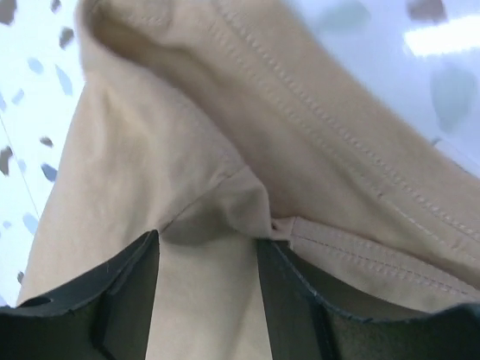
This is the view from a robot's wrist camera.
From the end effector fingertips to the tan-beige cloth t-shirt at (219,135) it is 0.04 metres.
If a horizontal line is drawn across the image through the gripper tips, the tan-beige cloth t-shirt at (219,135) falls above it.
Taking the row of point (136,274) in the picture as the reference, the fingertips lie above it.
